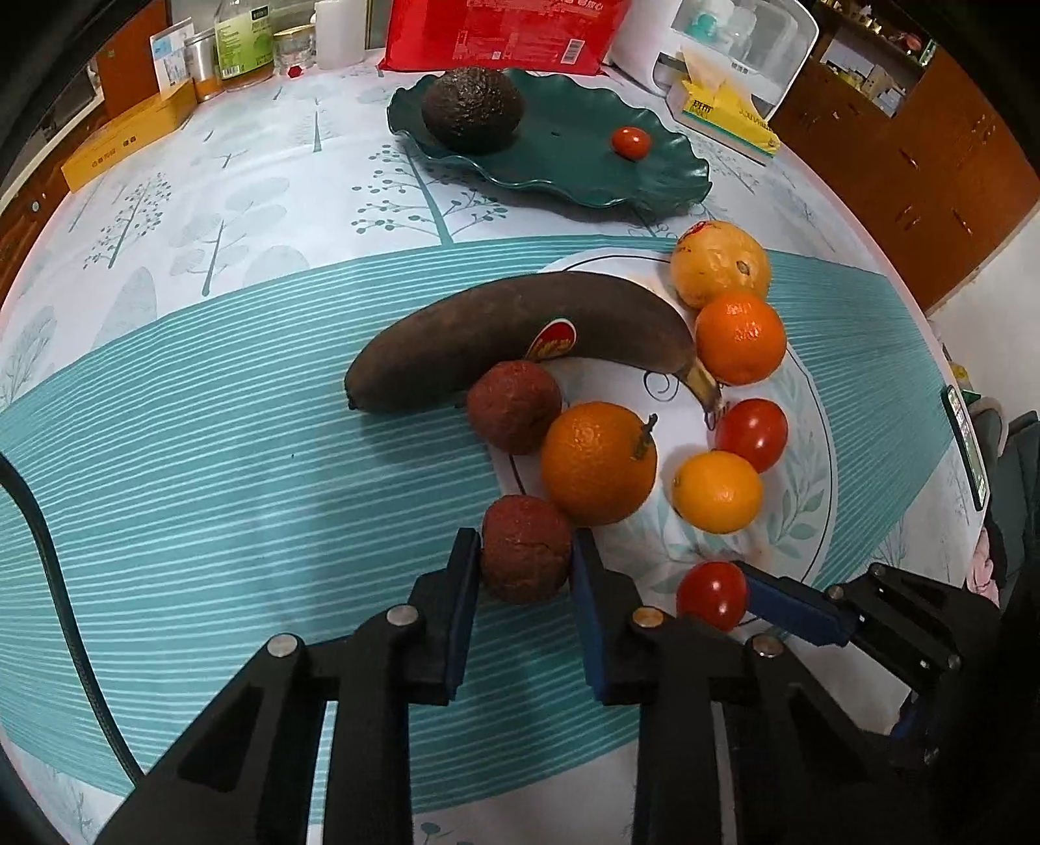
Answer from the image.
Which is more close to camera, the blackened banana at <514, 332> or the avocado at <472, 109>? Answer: the blackened banana
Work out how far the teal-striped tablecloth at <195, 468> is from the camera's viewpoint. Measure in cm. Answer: 11.7 centimetres
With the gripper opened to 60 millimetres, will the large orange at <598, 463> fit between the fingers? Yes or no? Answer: yes
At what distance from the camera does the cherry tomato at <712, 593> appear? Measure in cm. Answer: 11.6 centimetres
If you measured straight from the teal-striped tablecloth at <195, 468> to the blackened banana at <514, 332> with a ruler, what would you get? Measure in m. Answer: 0.132 metres
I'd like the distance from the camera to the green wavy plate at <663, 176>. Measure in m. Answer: 0.235 metres
